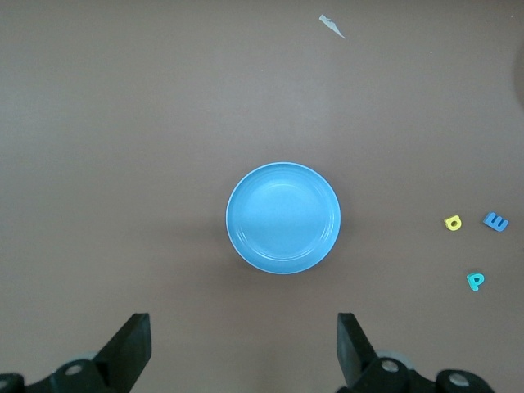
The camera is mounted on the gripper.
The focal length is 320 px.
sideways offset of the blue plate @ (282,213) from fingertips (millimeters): right 42
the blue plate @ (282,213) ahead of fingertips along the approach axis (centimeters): 40
